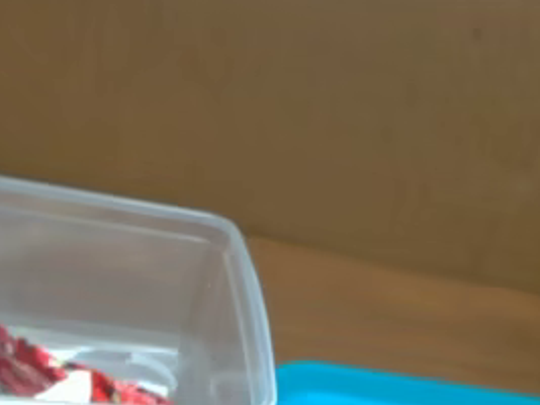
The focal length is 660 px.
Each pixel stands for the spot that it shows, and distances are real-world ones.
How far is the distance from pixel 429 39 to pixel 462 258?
22.4 centimetres

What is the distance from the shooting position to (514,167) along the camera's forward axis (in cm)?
63.0

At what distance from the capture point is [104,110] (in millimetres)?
593

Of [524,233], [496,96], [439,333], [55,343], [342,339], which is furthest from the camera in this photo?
[524,233]

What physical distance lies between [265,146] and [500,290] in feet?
0.95

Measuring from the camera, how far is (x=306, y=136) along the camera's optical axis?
1.997 ft

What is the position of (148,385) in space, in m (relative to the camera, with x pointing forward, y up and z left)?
(0.398, -0.112, 0.074)

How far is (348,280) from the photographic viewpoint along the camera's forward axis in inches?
23.84

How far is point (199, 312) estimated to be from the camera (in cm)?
41.2

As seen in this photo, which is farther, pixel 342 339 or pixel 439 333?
pixel 439 333

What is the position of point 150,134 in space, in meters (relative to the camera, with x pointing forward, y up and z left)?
(0.603, 0.059, 0.105)

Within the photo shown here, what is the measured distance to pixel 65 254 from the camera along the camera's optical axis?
0.40 metres

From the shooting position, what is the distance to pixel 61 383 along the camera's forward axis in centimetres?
30.7

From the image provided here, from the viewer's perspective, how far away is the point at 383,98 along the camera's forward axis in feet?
1.96

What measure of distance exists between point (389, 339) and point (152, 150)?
269mm

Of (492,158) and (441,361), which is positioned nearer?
(441,361)

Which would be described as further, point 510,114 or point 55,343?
point 510,114

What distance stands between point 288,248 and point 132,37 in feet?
0.77

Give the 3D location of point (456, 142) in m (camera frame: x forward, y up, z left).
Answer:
(0.617, 0.055, -0.176)

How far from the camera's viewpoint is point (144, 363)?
0.41 m

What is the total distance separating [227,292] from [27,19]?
331 mm

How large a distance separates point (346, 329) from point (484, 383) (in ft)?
0.38

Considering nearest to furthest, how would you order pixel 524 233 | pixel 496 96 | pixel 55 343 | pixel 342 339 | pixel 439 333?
pixel 55 343 < pixel 342 339 < pixel 439 333 < pixel 496 96 < pixel 524 233
